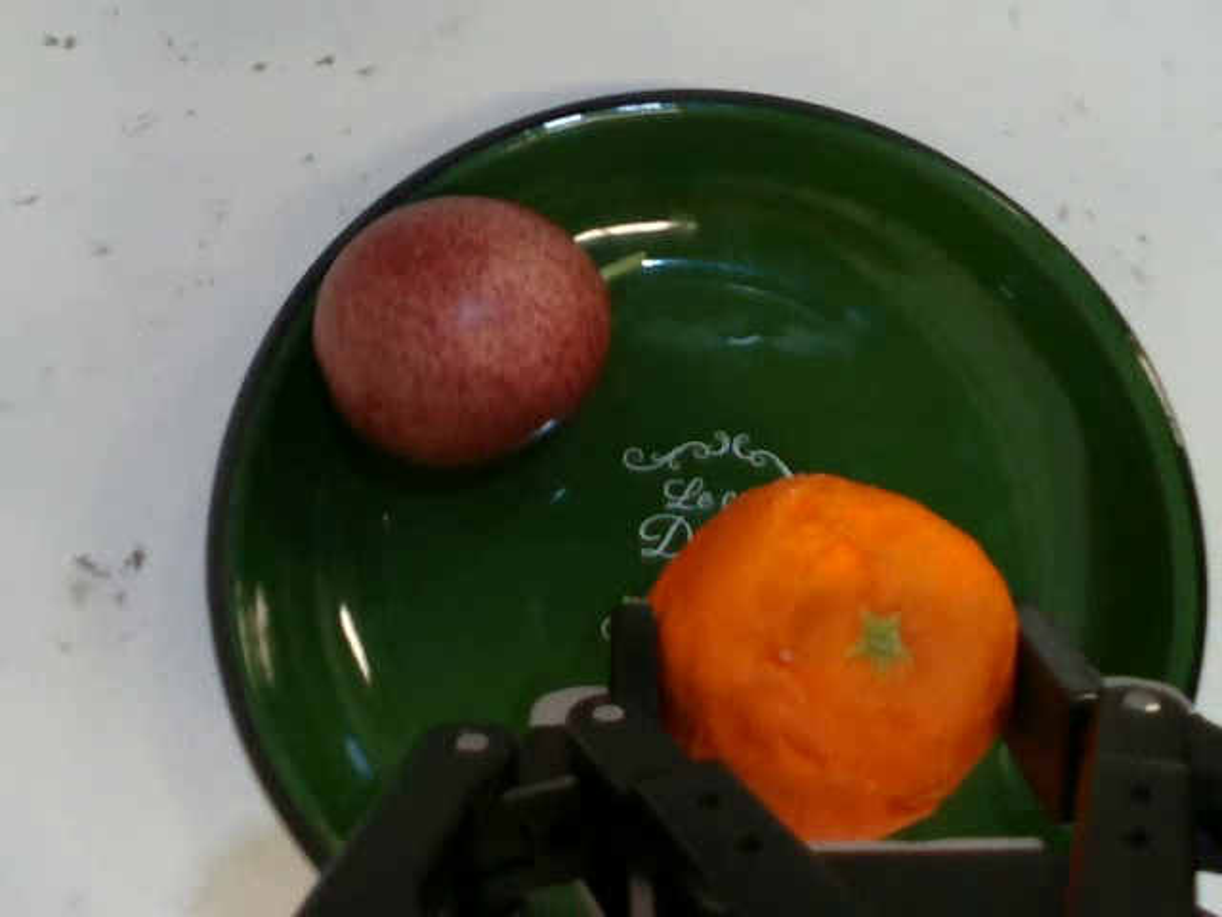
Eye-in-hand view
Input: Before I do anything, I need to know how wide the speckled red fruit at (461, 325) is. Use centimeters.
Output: I'd estimate 6.6 centimeters.
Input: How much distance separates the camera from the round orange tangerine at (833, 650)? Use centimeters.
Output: 15.8 centimeters, roughly.
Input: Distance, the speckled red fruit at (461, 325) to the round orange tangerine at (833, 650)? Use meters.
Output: 0.118 meters
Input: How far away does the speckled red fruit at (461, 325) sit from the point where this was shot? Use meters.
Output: I'd say 0.243 meters.
